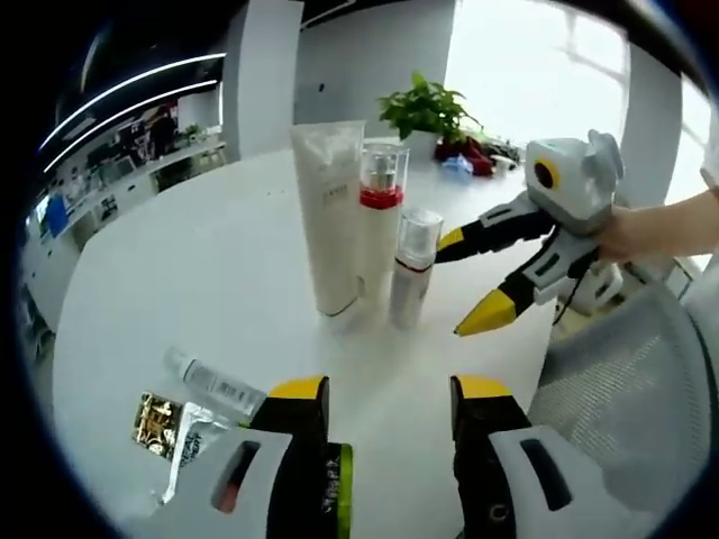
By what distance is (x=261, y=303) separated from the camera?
9.83 inches

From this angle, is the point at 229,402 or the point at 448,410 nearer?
the point at 229,402

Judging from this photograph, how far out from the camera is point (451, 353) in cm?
22.6

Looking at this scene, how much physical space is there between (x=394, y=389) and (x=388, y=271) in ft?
0.370

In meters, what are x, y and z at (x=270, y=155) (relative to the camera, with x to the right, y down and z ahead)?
(-0.498, -0.534, 0.861)

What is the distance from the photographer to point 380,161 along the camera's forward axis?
171mm

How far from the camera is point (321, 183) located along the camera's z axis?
13.2cm

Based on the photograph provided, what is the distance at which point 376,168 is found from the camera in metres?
0.173

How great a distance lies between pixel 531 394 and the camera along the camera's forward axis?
18.6 centimetres

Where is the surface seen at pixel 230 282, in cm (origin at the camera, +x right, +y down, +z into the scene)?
(-20.3, 0.7, 27.0)

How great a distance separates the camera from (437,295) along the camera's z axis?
28.8 centimetres

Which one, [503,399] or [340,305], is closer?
[503,399]

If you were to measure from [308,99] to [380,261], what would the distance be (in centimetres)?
344.5

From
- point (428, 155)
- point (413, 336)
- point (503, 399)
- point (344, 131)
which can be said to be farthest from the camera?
point (428, 155)

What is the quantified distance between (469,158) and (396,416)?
0.883 m

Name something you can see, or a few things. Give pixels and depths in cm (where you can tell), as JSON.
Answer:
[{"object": "small tube", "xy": [216, 381], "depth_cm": 14.5}, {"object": "table", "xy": [167, 270]}, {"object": "plant", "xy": [425, 107], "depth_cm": 73.4}]

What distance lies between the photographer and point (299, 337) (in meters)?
0.223

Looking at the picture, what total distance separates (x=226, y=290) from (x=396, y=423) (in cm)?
25.3
